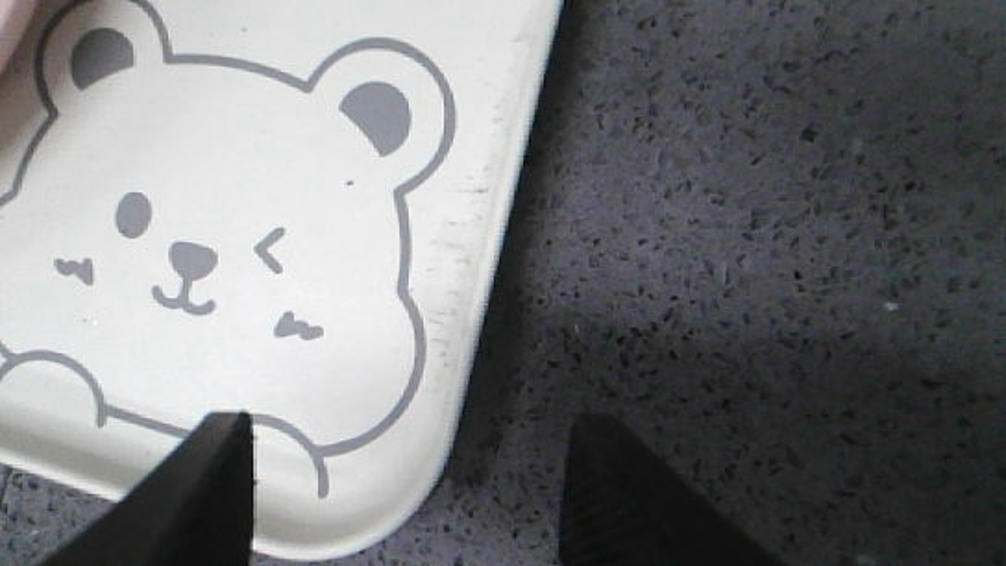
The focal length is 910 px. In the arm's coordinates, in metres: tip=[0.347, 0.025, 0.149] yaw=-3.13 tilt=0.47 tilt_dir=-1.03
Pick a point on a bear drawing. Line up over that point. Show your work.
Bear drawing: at (213, 263)
Going straight down, the gripper lands at: (492, 410)
Gap right in the picture: about -0.062 m
Gap up in the picture: about 0.029 m
Picture right, in the arm's axes = (cos(yaw), sin(yaw)) = (cos(-3.13), sin(-3.13)) = (-1.000, -0.012)
Picture up, in the arm's axes = (-sin(yaw), cos(yaw)) = (0.012, -1.000)
Move = gap right * picture right + gap up * picture up = -0.062 * (-1.000, -0.012) + 0.029 * (0.012, -1.000) = (0.062, -0.028) m
Target = tip + move = (0.347, 0.025) + (0.062, -0.028) = (0.409, -0.003) m
Length of the move = sqrt(0.062^2 + (-0.028)^2) = 0.068 m
Lined up before the move (within 0.02 m)? 0.068 >= 0.02, so no
